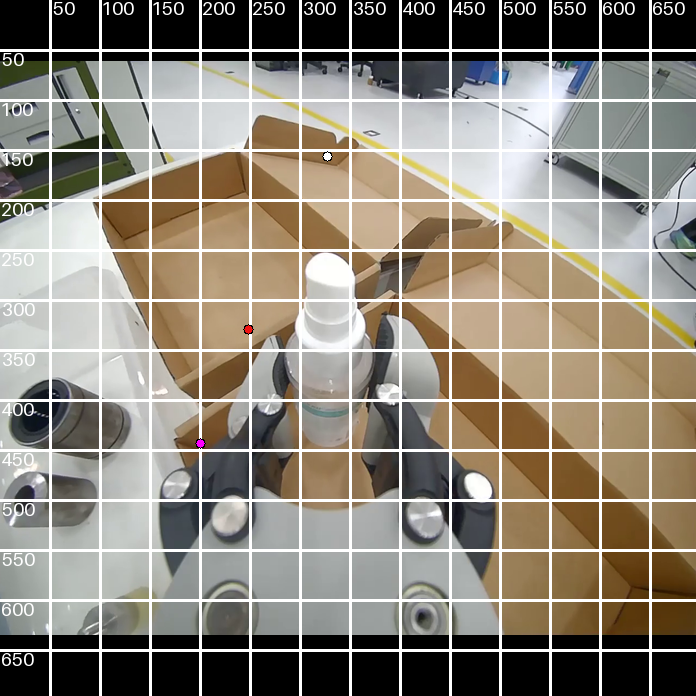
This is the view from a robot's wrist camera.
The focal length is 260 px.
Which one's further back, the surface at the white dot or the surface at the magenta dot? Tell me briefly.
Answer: I think the surface at the white dot.
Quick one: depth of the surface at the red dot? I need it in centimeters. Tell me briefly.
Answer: 29.1 centimeters from the camera.
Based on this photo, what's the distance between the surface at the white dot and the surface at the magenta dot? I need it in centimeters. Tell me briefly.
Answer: approx 51.0 centimeters
